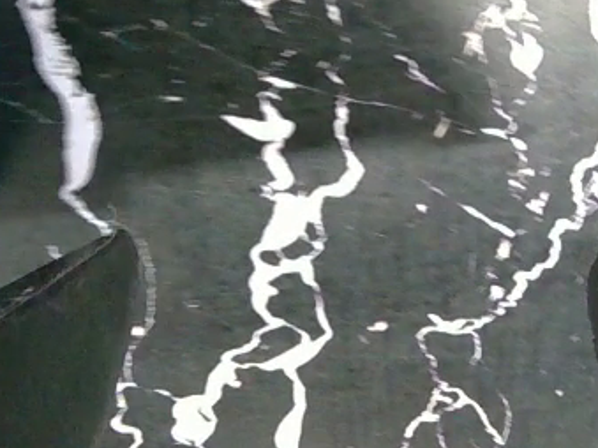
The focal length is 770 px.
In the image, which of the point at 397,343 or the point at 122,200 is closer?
the point at 122,200

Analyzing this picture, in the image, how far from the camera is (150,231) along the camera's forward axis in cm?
17.3

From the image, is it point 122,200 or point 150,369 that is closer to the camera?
point 122,200

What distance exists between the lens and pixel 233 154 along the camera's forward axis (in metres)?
0.162

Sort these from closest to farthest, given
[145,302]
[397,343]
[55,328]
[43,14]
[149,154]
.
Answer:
[55,328]
[43,14]
[149,154]
[145,302]
[397,343]

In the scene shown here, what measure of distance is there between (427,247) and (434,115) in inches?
1.51

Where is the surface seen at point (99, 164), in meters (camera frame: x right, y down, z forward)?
(-0.040, -0.012, 0.160)

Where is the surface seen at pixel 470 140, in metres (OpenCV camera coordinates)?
(0.039, -0.019, 0.168)

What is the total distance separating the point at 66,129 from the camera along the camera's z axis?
15.4cm

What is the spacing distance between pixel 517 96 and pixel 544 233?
0.043 meters

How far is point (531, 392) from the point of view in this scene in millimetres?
230

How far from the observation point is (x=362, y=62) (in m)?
0.152

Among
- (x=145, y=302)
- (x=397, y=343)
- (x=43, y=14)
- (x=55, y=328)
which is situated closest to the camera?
(x=55, y=328)

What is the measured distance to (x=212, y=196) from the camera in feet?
0.553

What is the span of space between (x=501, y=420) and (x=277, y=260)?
0.102 meters

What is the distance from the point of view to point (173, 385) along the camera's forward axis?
206 mm

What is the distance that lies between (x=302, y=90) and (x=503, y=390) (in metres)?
0.122

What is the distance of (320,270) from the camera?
18.7cm

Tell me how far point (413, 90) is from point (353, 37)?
1.9cm

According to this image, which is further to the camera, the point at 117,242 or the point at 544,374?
the point at 544,374

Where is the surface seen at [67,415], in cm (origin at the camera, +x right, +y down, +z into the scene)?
(-3.5, 2.9, 12.2)

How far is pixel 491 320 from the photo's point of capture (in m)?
0.207

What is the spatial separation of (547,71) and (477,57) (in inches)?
0.67
